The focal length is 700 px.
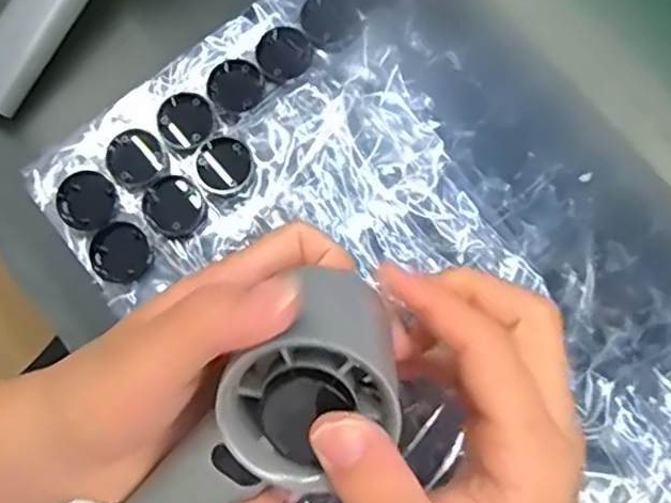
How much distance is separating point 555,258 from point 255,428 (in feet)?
0.66

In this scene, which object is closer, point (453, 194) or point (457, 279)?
point (457, 279)

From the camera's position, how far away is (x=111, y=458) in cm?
25.8

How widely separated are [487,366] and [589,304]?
148 mm

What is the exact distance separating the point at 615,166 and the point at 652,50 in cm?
62.8

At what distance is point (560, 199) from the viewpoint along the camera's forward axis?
0.38 m

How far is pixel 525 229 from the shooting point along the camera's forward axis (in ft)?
1.22

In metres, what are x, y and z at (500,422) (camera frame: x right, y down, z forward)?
(0.053, 0.055, 0.240)

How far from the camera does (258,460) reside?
0.23m

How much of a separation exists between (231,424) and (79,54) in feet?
0.87

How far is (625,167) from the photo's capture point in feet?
1.29

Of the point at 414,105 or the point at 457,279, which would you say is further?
the point at 414,105

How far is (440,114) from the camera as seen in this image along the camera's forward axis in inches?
15.02

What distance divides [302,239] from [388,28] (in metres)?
0.16

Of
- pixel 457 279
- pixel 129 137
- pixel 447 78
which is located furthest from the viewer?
pixel 447 78

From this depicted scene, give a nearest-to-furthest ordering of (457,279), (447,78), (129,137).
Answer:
1. (457,279)
2. (129,137)
3. (447,78)

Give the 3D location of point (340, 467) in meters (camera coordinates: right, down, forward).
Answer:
(0.001, 0.062, 0.209)

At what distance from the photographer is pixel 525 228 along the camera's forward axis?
372 mm

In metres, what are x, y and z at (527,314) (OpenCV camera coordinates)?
(0.070, 0.022, 0.268)

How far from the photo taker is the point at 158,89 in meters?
0.36

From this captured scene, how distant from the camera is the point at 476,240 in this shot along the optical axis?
365 millimetres

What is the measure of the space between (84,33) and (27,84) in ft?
0.17

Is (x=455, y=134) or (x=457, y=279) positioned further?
(x=455, y=134)
